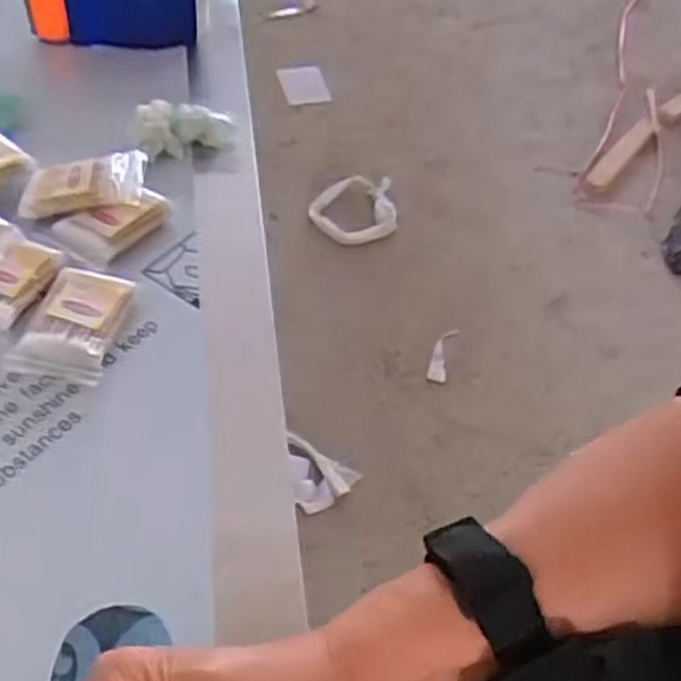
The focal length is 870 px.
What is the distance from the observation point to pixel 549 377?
1.209 metres

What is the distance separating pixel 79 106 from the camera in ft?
3.006

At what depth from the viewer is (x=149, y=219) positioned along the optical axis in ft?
2.168

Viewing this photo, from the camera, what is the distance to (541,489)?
12.90 inches

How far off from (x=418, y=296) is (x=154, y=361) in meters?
0.740

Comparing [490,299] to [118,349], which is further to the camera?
[490,299]

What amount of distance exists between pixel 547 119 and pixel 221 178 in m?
0.955

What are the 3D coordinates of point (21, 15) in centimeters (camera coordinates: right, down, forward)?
(-29.7, -29.7, 84.4)

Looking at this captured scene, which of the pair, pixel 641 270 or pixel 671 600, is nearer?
pixel 671 600

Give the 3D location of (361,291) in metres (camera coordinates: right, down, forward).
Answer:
(0.031, -0.069, 1.316)

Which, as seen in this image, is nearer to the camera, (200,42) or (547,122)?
(200,42)

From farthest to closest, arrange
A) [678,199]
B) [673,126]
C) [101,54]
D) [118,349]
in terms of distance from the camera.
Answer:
[673,126], [678,199], [101,54], [118,349]

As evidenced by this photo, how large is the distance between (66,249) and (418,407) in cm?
65.0

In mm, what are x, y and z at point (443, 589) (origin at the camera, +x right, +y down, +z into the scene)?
(38, 90, 307)

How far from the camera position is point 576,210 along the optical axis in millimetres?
1422

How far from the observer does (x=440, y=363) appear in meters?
1.225

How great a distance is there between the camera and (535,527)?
0.316 m

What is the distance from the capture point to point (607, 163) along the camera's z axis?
1492 mm

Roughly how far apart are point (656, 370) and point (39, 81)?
848mm

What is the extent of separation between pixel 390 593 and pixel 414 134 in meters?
1.283

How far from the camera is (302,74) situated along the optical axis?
1647mm

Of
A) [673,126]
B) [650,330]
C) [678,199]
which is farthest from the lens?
[673,126]

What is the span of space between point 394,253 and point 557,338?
287mm
